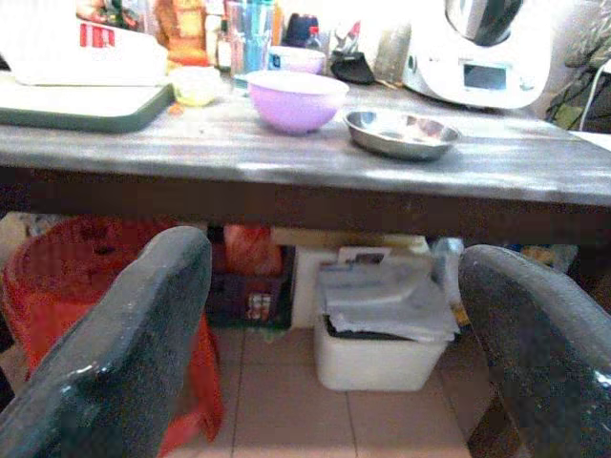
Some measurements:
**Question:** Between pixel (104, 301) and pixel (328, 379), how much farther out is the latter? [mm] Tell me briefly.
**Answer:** Approximately 946 millimeters.

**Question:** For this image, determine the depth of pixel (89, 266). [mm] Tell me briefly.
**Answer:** Somewhere near 650 millimeters.

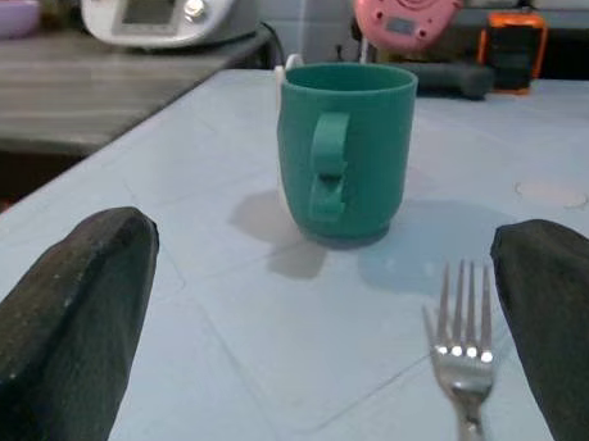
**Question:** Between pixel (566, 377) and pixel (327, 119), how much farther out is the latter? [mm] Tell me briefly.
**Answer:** Approximately 178 millimeters.

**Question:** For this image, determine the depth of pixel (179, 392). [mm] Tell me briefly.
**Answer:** Somewhere near 212 millimeters.

